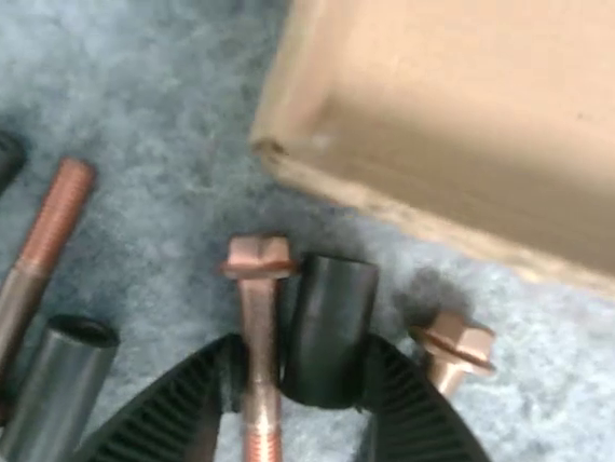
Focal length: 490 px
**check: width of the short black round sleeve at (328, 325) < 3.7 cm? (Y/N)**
Y.

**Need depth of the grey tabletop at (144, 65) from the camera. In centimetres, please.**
12.1 cm.

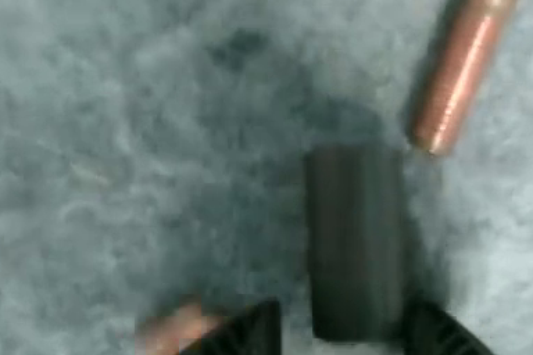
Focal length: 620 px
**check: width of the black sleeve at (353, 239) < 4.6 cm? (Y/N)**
Y.

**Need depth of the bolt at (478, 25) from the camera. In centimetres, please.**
11.7 cm.

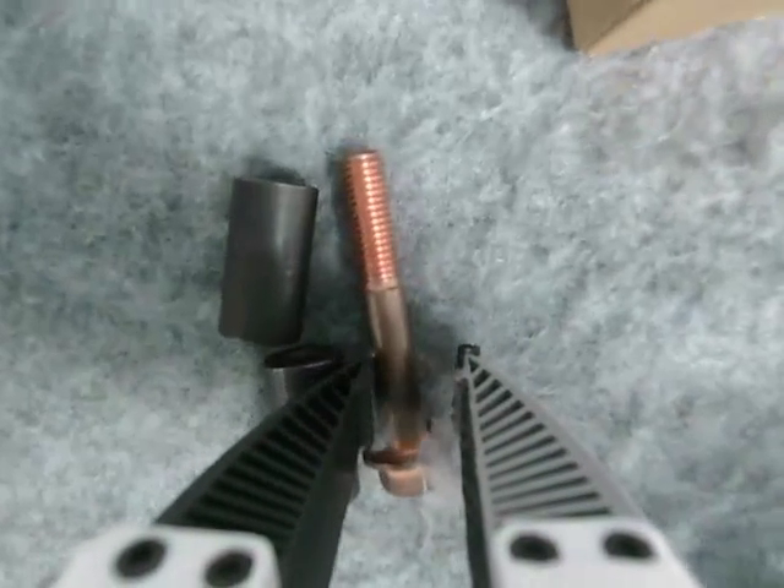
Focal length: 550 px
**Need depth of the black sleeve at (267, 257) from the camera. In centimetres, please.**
11.4 cm.

